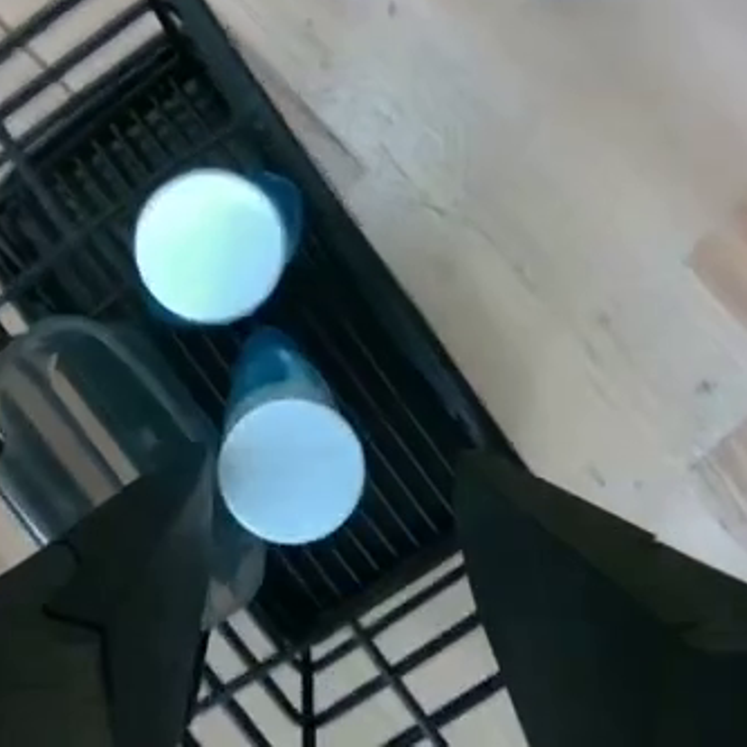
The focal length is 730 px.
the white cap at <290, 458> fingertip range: 0.7 cm.
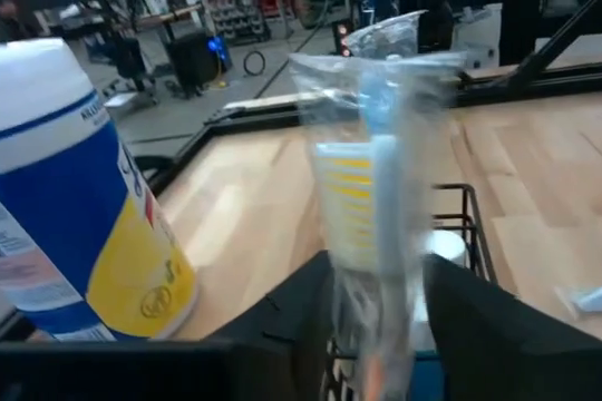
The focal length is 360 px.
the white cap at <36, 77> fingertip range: 20.9 cm.
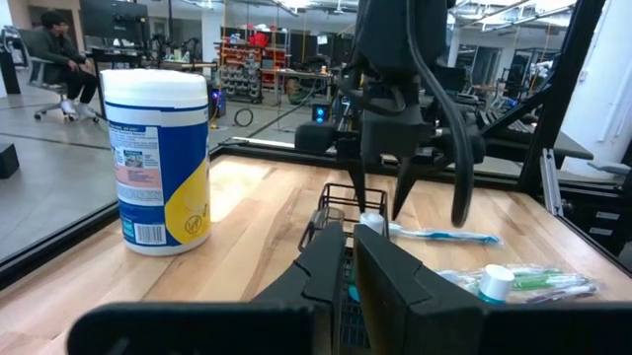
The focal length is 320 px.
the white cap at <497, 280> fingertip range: 30.5 cm.
